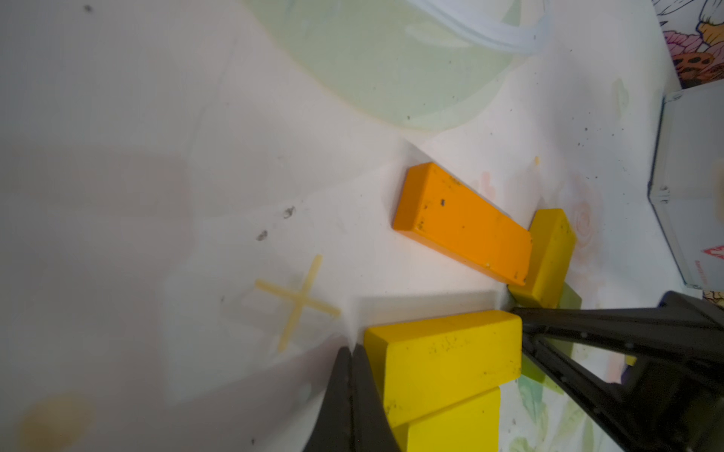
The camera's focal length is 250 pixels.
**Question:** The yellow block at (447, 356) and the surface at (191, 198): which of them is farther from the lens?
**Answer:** The yellow block at (447, 356) is the more distant one.

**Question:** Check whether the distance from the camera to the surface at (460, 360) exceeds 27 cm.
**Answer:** no

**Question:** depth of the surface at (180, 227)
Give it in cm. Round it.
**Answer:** It's roughly 7 cm from the lens.

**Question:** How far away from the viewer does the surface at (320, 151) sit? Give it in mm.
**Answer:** Somewhere near 93 mm.

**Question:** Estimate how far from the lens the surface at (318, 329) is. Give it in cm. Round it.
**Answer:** Close to 9 cm.

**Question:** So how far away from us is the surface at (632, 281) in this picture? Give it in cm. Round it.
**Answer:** Maybe 27 cm.

